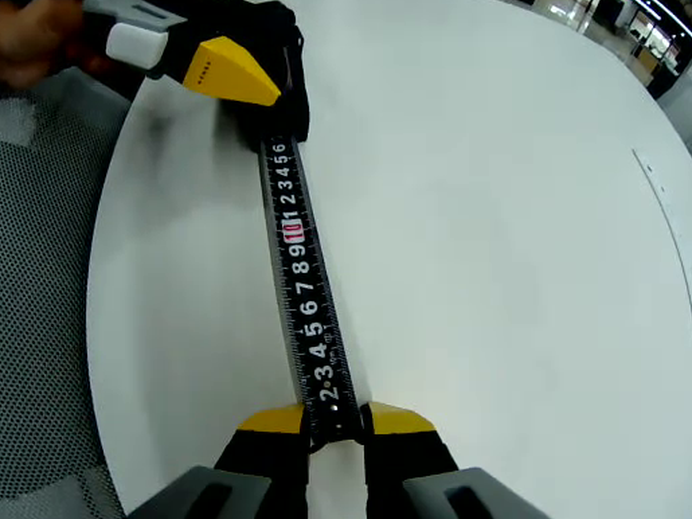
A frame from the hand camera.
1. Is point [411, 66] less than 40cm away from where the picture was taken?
Yes.
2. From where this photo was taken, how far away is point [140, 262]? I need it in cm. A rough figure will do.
15cm.
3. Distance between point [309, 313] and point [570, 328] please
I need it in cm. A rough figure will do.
16cm.
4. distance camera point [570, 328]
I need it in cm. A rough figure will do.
14cm.
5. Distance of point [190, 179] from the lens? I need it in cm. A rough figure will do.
17cm.
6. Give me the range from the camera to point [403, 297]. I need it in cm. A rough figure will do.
14cm.
